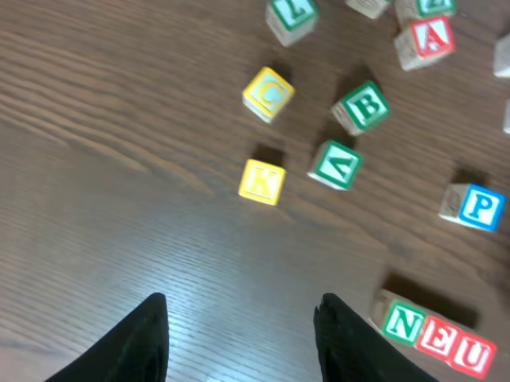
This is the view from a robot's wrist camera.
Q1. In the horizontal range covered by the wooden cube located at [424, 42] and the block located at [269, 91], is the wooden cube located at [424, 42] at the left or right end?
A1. right

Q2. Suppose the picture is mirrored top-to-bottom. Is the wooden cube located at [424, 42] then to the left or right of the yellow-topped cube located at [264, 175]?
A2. right

